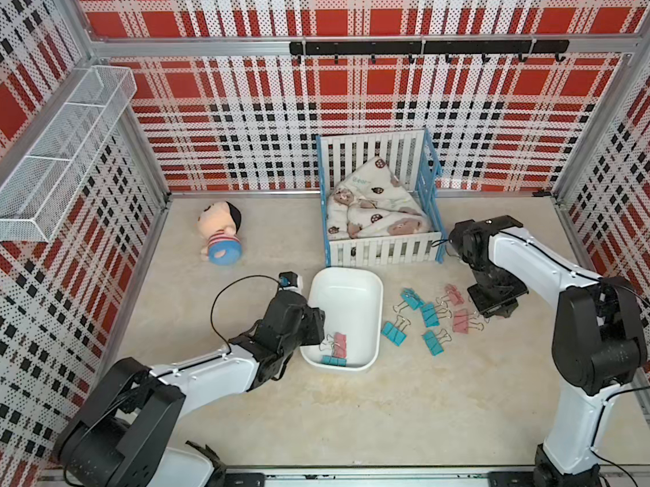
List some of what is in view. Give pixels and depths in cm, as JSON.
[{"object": "blue white toy crib", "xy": [381, 204], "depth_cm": 117.5}, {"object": "black hook rail", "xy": [524, 50], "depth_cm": 89.9}, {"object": "printed white blanket", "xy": [371, 203], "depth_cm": 118.5}, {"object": "white wire mesh shelf", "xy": [30, 205], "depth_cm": 69.6}]
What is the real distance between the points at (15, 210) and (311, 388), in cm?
61.8
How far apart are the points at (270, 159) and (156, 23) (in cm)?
43.8
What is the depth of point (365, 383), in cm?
88.1
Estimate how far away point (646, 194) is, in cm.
93.6
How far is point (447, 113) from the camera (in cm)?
109.3
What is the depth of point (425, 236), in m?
1.014
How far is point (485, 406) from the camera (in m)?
0.855
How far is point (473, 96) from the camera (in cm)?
104.8
